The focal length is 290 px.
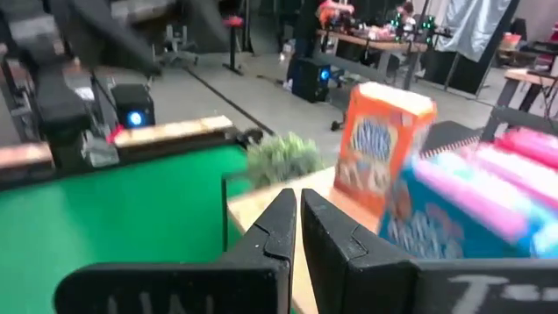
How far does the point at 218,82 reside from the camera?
4.231 metres

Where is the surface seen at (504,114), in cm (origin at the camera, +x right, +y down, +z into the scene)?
(186.0, -35.2, 235.6)

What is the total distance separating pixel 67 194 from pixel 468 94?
4795 millimetres

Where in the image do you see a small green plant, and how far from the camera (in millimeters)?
(282,157), 447 millimeters

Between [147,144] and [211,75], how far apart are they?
4133 mm

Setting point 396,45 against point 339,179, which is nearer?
point 339,179

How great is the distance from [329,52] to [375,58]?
682mm

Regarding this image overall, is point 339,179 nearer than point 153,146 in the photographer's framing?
Yes

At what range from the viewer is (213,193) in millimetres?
559

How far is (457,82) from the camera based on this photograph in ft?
13.335

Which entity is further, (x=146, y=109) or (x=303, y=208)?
(x=146, y=109)

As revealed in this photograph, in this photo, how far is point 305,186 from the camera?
34.6 centimetres

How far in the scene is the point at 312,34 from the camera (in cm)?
378.2

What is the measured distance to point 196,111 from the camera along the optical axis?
3177 millimetres

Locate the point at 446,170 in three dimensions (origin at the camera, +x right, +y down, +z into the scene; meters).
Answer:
(0.091, 0.007, 0.155)

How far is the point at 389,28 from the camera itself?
316.4cm

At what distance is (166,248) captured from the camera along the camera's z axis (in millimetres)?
430

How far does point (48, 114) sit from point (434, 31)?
418.3 centimetres
